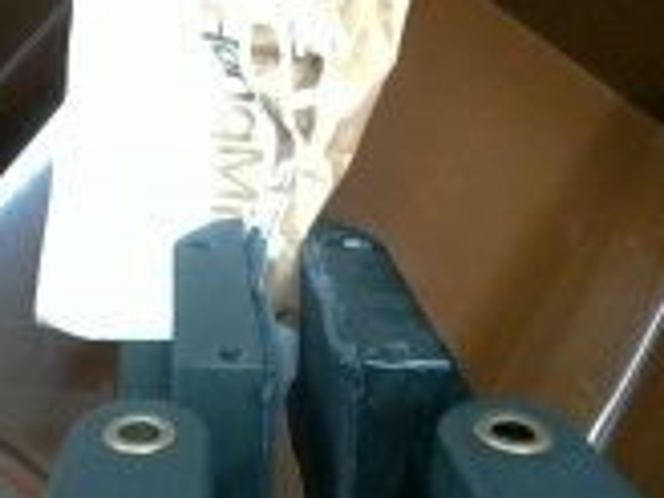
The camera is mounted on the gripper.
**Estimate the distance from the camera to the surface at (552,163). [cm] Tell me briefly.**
About 17.3 cm.

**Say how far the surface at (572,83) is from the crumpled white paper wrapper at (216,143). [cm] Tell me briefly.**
The distance is about 9.9 cm.

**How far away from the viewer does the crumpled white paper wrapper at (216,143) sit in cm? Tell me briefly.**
Approximately 10.2 cm.

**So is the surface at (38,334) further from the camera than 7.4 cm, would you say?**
yes

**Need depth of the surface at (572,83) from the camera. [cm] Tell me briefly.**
It's roughly 17.9 cm from the lens.

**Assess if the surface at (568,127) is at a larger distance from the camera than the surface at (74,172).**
yes

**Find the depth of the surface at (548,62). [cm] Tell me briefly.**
The depth is 17.8 cm.

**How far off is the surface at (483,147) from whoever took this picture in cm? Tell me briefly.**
I'd estimate 17.0 cm.

